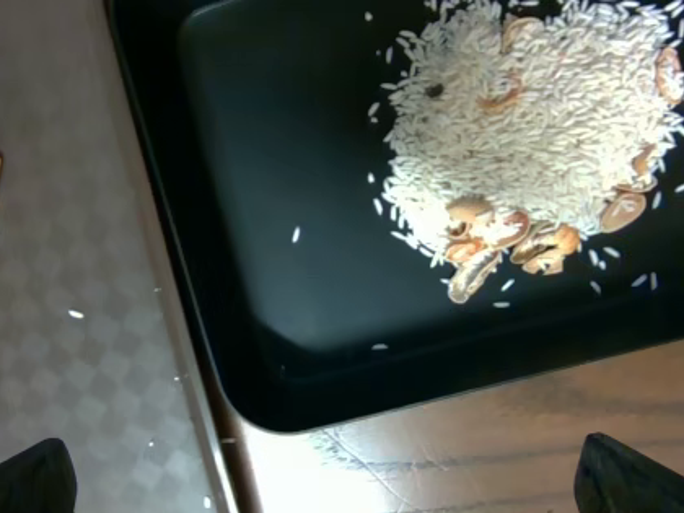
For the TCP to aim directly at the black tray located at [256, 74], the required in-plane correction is 0.026m left and 0.062m up.
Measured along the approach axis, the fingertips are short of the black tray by 0.171m.
